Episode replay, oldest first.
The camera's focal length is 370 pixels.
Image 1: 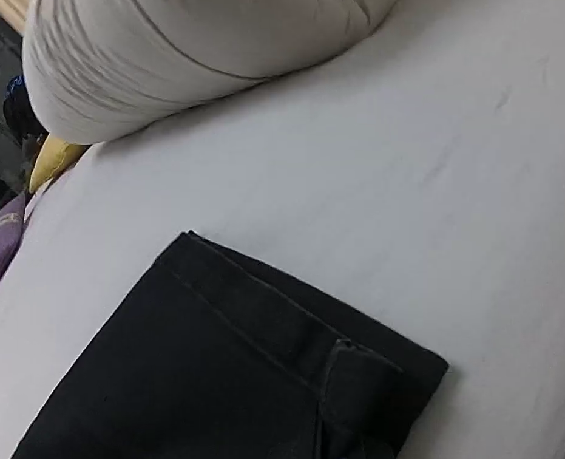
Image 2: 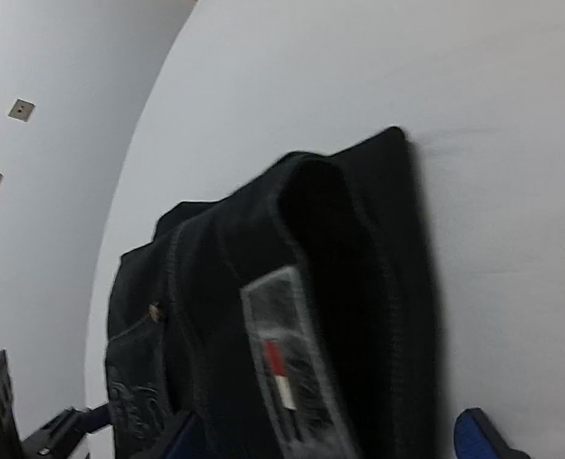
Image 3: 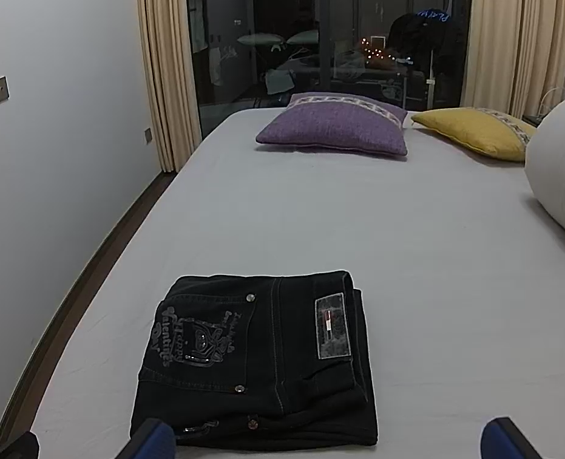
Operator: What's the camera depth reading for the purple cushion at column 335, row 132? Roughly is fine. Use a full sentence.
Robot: The depth of the purple cushion at column 335, row 132 is 43 inches.
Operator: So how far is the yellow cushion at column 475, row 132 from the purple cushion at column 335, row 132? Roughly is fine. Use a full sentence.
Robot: The yellow cushion at column 475, row 132 and the purple cushion at column 335, row 132 sit about 18 inches from each other.
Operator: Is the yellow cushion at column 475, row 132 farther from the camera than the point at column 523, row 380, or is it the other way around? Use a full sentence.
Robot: Comparing how far the yellow cushion at column 475, row 132 and the point at column 523, row 380 are from the camera, the farther is the yellow cushion at column 475, row 132.
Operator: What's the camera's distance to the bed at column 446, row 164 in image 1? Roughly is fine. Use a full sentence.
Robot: The depth of the bed at column 446, row 164 in image 1 is 6 inches.
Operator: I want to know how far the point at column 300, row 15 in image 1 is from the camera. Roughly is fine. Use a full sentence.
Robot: Relative to the camera, the point at column 300, row 15 in image 1 sits at a depth of 10 inches.
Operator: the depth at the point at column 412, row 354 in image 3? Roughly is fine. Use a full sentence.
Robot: The point at column 412, row 354 in image 3 appears at a camera distance of 16 inches.
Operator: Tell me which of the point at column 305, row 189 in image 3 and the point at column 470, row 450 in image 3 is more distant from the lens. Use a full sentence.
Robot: Out of the point at column 305, row 189 in image 3 and the point at column 470, row 450 in image 3, the one further from the camera is the point at column 305, row 189 in image 3.
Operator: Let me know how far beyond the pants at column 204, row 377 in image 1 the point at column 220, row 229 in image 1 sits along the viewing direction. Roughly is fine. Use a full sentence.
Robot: Along the viewing axis, the point at column 220, row 229 in image 1 lies beyond the pants at column 204, row 377 in image 1 by 3 inches.
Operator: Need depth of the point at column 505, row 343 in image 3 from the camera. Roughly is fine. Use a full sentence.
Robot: From the lens, the point at column 505, row 343 in image 3 is about 15 inches away.
